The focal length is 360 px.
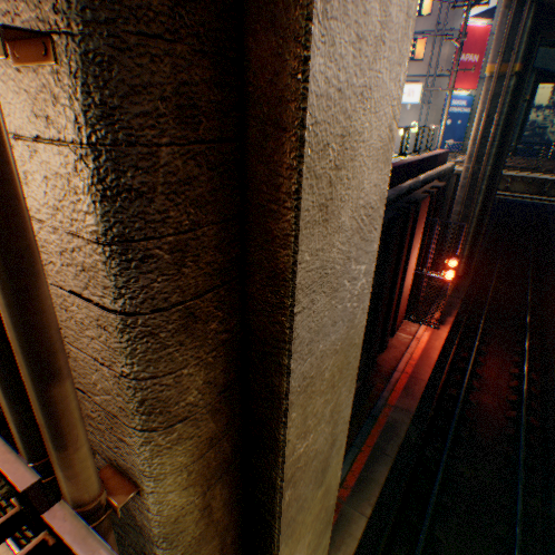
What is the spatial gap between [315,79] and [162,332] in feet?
4.83

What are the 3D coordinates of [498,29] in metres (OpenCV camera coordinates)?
(10.47, -11.71, 17.18)

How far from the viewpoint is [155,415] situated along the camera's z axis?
2072 millimetres

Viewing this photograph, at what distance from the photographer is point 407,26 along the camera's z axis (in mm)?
2516

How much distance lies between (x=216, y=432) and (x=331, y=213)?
1.71 m

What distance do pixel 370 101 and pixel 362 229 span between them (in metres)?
0.91

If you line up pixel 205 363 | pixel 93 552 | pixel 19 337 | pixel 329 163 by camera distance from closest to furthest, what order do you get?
pixel 93 552 → pixel 19 337 → pixel 329 163 → pixel 205 363

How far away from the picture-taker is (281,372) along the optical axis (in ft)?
7.88

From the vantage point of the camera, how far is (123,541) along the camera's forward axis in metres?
3.05

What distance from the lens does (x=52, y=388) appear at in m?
1.75

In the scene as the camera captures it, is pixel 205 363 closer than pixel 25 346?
No

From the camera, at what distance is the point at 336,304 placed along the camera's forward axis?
109 inches

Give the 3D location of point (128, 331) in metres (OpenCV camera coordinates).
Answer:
(-0.76, 0.28, 1.82)

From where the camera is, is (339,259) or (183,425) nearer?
(183,425)

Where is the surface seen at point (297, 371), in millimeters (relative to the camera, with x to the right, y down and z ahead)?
(135, 651, 2443)

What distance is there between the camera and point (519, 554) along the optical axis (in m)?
8.91

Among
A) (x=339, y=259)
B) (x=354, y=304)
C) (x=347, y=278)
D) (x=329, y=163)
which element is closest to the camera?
(x=329, y=163)

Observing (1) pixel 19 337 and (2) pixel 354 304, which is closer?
(1) pixel 19 337

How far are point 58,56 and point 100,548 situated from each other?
67.6 inches

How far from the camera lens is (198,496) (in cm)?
255

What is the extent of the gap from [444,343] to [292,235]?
16.5 metres

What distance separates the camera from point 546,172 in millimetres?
20025

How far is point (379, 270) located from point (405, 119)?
25.2 metres
